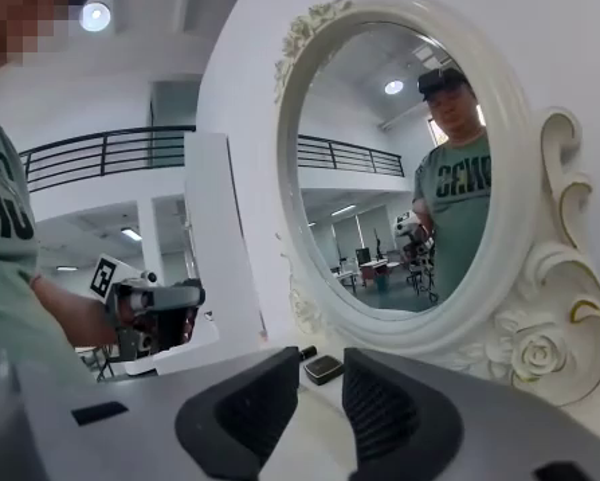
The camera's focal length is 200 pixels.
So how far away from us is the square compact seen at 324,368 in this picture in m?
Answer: 0.354 meters.
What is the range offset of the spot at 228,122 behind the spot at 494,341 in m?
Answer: The spot at 228,122 is farther by 0.983 meters.
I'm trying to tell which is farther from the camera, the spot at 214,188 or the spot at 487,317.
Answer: The spot at 214,188 is more distant.
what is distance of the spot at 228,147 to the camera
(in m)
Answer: 1.192 meters, roughly.
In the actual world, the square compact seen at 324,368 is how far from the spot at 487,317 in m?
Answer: About 0.304 meters apart.
